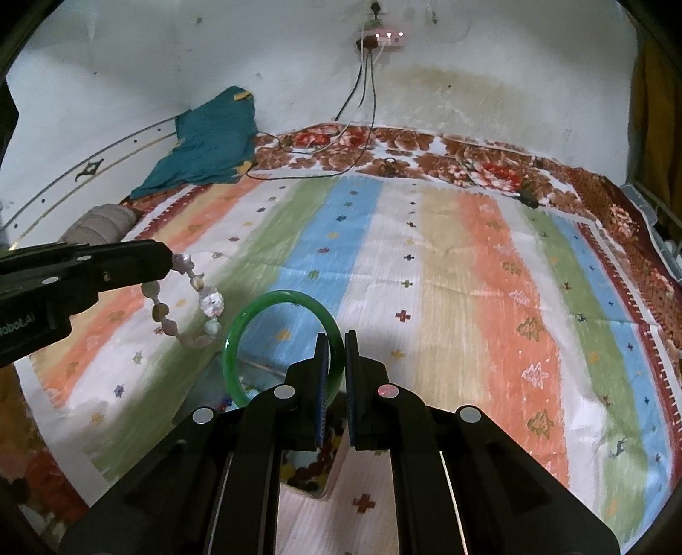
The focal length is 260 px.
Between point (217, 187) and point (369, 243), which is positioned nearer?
point (369, 243)

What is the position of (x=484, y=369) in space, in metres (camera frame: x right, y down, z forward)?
(0.169, 0.106, 0.261)

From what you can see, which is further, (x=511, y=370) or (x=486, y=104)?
(x=486, y=104)

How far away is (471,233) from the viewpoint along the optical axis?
0.465 metres

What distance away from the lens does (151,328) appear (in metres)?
0.314

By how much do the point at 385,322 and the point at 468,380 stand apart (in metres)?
0.127

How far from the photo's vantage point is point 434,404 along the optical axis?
23.8 centimetres

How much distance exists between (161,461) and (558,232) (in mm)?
756

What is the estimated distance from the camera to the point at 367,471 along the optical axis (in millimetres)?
190

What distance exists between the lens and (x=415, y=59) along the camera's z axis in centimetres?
64.1

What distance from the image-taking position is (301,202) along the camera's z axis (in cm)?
57.6

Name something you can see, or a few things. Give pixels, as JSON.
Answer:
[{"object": "bracelet", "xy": [188, 308]}, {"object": "green bangle", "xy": [256, 308]}]

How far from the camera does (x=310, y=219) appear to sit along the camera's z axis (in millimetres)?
522

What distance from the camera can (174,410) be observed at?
22.6 centimetres

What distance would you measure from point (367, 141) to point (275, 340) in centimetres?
80.2

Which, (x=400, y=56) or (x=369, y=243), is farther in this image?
(x=400, y=56)

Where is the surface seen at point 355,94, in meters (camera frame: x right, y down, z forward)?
(0.056, -0.679, 0.797)

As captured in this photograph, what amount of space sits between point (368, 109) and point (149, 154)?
3.084 feet
